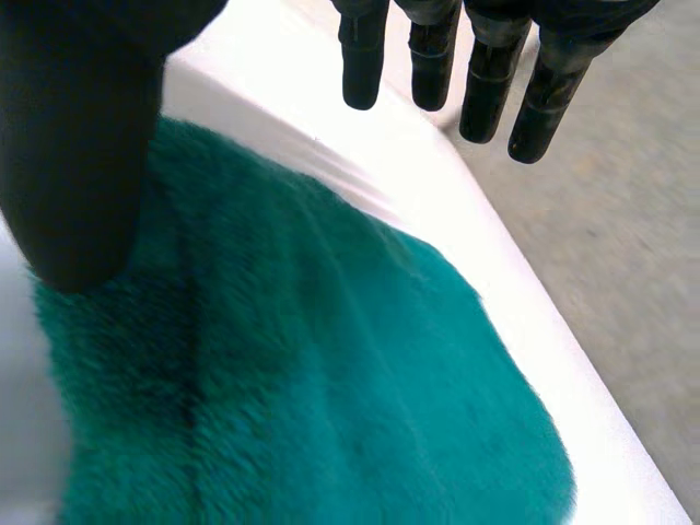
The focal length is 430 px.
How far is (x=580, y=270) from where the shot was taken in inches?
25.09

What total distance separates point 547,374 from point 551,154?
1.417 feet

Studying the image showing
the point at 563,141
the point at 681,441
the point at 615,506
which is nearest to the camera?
the point at 615,506

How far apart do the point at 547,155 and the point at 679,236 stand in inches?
9.30

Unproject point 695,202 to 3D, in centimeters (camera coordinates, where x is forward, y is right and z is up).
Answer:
(55.9, 45.7, 7.3)

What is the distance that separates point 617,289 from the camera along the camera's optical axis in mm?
597

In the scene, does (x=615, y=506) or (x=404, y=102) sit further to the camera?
(x=404, y=102)

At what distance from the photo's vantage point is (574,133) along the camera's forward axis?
0.696 meters

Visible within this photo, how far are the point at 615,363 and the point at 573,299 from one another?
103mm

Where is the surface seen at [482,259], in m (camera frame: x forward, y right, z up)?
(0.510, 0.162, -0.001)

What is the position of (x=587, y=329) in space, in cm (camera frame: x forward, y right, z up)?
(61.0, 34.4, -10.1)

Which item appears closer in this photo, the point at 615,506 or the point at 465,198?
the point at 615,506

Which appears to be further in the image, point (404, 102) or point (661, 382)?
point (404, 102)

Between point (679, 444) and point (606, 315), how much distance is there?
17.1cm

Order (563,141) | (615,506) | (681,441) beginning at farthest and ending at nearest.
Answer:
1. (563,141)
2. (681,441)
3. (615,506)

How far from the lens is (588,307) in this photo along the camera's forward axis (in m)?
0.616

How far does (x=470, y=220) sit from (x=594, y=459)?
312 millimetres

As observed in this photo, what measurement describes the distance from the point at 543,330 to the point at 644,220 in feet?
0.792

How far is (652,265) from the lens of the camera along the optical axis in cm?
57.5

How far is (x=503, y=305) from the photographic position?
0.460 meters

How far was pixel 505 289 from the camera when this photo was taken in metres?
0.506

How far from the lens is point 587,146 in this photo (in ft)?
2.217

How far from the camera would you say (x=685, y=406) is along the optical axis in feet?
1.692
